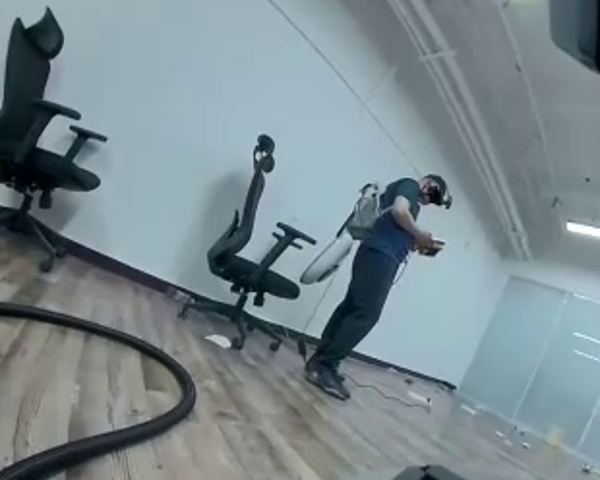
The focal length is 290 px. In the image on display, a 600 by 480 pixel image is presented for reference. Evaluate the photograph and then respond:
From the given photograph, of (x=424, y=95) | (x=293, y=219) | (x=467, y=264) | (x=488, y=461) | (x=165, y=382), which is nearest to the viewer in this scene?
(x=165, y=382)

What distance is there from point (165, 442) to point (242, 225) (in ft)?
4.178

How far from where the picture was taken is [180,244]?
209.0 centimetres

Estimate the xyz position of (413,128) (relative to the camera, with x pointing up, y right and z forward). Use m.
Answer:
(1.184, 1.063, 2.905)

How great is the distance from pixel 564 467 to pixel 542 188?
149.51 inches

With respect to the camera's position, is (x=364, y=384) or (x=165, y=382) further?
(x=364, y=384)

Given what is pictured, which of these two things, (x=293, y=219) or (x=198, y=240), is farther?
(x=293, y=219)

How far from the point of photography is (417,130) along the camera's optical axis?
115.24 inches

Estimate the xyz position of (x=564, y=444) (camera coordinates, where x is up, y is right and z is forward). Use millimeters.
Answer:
(-2503, 3218, 2065)

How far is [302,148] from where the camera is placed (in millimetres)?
2404

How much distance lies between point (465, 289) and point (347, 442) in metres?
3.478

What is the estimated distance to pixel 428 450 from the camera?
1.035 metres

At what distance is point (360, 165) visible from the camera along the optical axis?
2659 millimetres

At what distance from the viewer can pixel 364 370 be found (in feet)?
8.172

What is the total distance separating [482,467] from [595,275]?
399.5 centimetres

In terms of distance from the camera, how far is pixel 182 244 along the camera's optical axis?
209.3cm

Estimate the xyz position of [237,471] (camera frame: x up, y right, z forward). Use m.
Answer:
(-0.497, -0.183, 0.562)

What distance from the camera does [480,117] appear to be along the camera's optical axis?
2.508m

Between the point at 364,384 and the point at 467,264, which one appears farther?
the point at 467,264

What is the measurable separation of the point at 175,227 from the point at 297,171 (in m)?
0.956

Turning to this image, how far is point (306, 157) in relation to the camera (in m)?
2.426

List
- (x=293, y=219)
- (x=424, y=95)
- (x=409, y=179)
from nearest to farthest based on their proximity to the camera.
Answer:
(x=409, y=179) → (x=293, y=219) → (x=424, y=95)

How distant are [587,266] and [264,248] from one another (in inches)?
178.92
